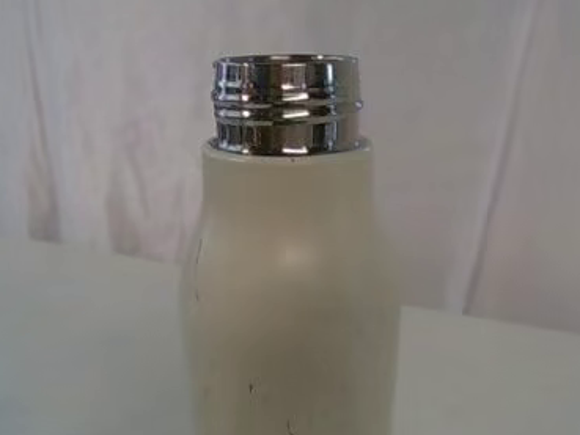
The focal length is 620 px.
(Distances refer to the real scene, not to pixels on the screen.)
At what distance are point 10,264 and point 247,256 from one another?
580 mm

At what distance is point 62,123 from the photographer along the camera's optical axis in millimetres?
747

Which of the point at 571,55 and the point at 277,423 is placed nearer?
the point at 277,423

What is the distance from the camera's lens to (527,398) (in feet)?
1.324

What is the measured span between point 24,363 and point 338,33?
15.12 inches

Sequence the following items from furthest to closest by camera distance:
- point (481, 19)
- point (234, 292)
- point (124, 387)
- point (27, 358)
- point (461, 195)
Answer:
1. point (461, 195)
2. point (481, 19)
3. point (27, 358)
4. point (124, 387)
5. point (234, 292)

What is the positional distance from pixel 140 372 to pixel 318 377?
0.314 meters

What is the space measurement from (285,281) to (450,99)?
0.423 meters

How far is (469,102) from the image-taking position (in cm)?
53.3

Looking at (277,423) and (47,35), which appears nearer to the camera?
(277,423)

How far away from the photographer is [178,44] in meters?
0.651

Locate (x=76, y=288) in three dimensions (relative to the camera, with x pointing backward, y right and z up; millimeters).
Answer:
(-595, -207, -69)

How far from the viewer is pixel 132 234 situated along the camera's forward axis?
742mm

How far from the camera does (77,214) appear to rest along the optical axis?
775mm

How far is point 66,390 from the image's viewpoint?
420 millimetres

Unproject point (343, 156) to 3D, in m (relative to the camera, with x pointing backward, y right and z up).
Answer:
(-0.158, 0.013, 0.015)

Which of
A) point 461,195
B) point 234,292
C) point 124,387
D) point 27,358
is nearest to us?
point 234,292

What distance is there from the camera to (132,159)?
0.714 m

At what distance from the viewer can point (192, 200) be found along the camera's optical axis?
0.692m

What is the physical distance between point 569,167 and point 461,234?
10.6 cm

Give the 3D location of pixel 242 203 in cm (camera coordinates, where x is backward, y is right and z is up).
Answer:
(-15.6, -1.2, 0.3)

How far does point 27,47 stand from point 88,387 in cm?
47.5

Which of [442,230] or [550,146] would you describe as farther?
[442,230]
